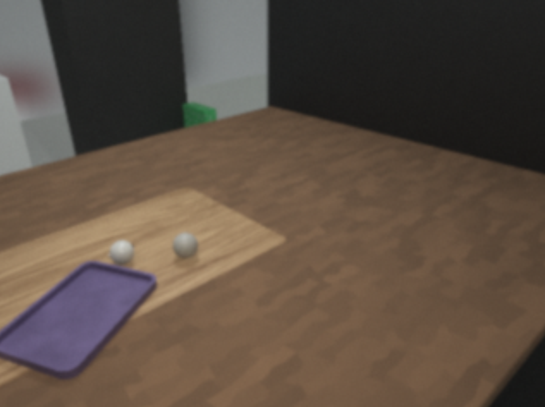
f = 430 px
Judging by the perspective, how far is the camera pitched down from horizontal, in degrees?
27 deg.
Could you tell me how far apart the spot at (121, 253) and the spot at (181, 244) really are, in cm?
9.7 centimetres.
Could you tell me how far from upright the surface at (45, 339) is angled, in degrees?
90 deg.
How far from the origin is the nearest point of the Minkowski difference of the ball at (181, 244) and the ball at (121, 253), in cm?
6.4 centimetres.
